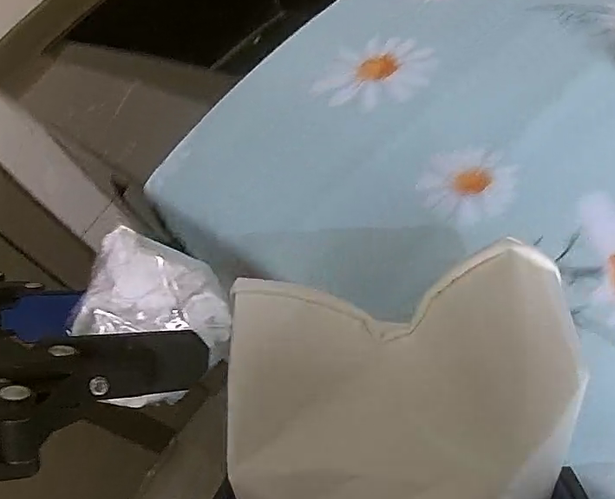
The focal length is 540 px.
Query: closer one? point (314,144) / the point at (402,431)
Use a full sentence.
Result: Looking at point (314,144) and the point at (402,431), what sits nearer the lens is the point at (402,431).
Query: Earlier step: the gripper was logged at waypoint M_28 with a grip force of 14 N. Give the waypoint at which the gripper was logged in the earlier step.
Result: The gripper was logged at waypoint M_28.
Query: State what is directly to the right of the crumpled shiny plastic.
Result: A cream-colored piece with a notched top edge
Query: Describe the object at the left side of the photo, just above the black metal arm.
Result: It is a crumpled, shiny, clear or whitish plastic wrapping.
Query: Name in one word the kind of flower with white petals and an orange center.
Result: Daisy
